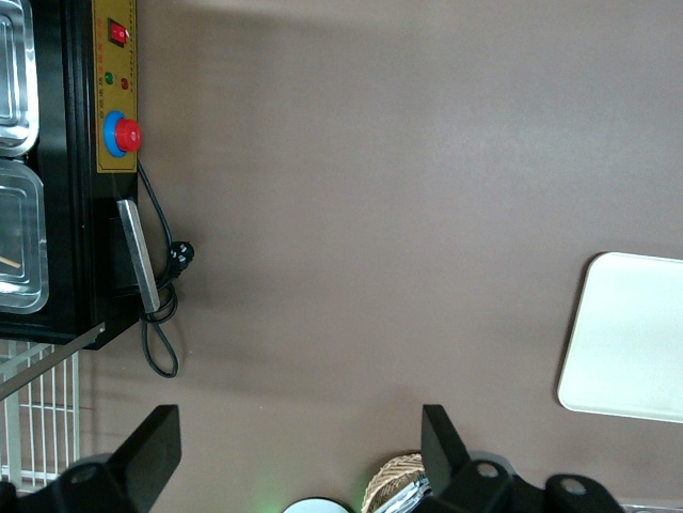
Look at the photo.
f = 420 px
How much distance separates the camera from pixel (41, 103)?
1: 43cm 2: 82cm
1

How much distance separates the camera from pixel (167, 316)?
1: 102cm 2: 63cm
2

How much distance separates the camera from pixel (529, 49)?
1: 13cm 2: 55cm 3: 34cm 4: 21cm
2

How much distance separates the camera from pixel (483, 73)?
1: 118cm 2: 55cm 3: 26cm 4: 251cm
2

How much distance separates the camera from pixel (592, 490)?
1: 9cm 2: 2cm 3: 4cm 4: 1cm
1

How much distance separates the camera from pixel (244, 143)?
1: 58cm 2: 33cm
1

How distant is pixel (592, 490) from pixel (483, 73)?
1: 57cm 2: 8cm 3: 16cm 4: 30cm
1

